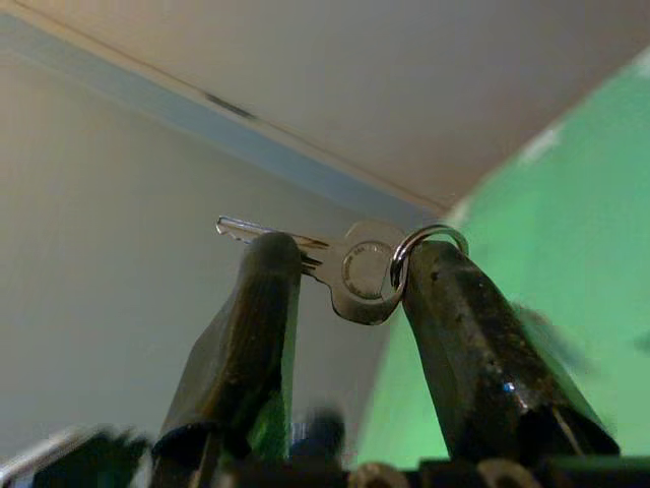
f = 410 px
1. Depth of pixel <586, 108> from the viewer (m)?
0.400 m
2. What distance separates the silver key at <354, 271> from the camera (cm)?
9.9 cm
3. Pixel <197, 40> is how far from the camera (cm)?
85.7 cm
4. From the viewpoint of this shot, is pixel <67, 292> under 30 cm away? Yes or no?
no
